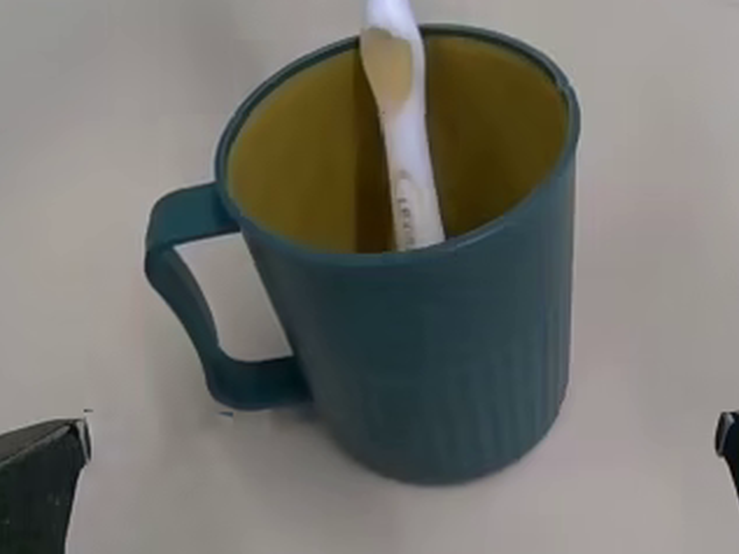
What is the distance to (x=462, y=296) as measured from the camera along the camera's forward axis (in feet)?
0.632

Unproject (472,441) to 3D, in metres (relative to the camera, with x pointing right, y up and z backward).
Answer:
(0.026, -0.042, -0.229)

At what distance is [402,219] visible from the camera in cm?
23.6

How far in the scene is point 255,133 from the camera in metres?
0.221

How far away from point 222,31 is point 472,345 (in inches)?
10.64

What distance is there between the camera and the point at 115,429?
0.278 m

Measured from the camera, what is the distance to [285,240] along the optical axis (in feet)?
0.630

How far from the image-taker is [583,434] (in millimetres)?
247

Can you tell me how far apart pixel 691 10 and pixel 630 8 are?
2.4cm

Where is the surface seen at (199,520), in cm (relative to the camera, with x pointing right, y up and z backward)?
(-4.8, -6.8, -25.1)

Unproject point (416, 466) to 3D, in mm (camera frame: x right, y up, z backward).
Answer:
(12, -50, -237)

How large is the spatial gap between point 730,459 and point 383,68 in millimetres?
145

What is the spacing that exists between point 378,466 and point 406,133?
0.088 meters

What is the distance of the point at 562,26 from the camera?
0.389 metres

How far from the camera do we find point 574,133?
7.86 inches

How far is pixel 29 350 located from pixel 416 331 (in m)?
0.170

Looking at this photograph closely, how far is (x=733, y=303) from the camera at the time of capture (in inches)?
10.58

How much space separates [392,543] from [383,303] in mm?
78
